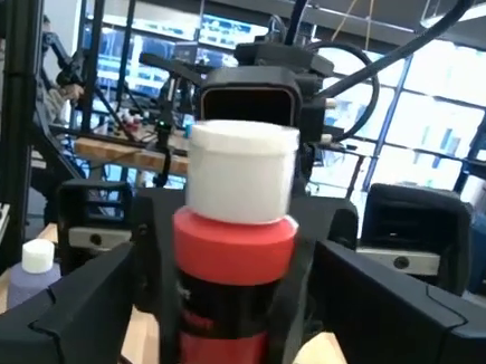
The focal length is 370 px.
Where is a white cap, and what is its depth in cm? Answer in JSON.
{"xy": [38, 249], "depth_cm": 33.1}
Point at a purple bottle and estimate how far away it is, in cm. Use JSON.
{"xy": [36, 273], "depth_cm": 33.1}
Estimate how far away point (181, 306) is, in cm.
9.7
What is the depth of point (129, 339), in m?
0.477
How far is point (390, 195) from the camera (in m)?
0.154
